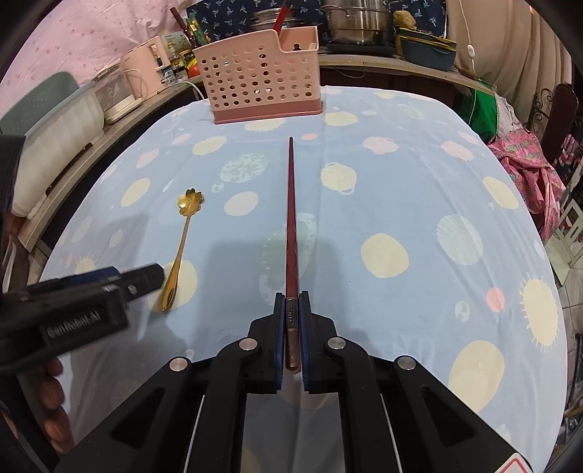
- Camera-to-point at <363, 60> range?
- 519 mm
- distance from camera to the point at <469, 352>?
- 95 mm
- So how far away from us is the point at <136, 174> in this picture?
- 268 mm
